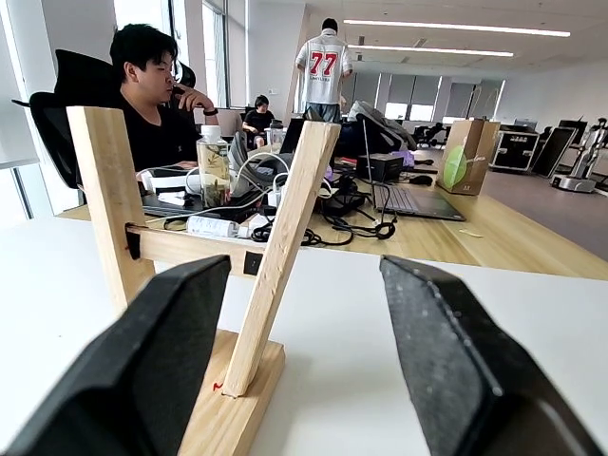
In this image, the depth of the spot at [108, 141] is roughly 19.7 cm.
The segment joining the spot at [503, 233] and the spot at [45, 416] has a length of 87.5 cm.
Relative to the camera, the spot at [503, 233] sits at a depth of 72.8 cm.
